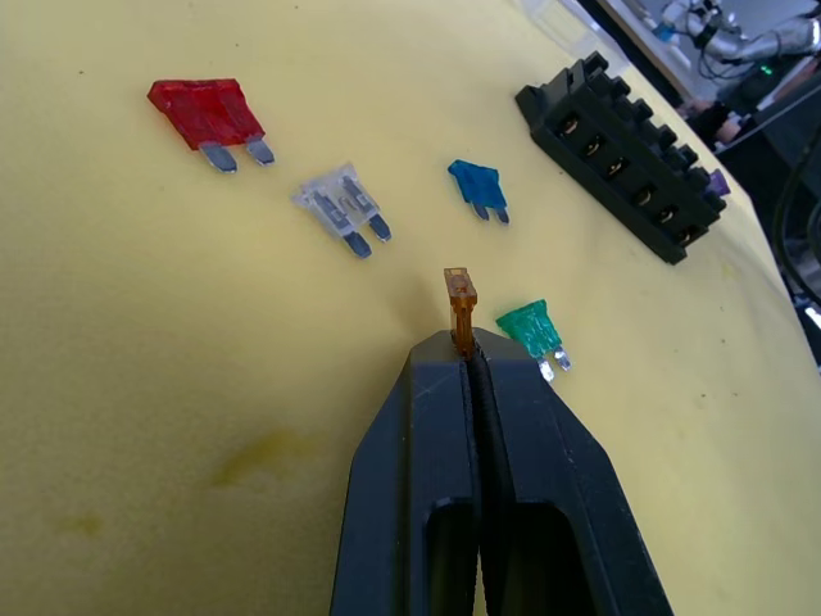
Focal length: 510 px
Operator: In the camera view, which way is the fuse box seen at x=622, y=155 from the orange fuse: left or right?
1: left 2: right
Robot: 2
Operator: Which way, closer to the camera or farther from it, must the fuse box seen at x=622, y=155 be carried to arrive at the orange fuse?
1: closer 2: farther
Robot: 1
Operator: Is the fuse box seen at x=622, y=155 less broad than 2 centimetres?
1: No 2: Yes
Robot: 1
Operator: Is the fuse box seen at x=622, y=155 down or up from the orange fuse as it appears in the image?
1: down 2: up
Robot: 2
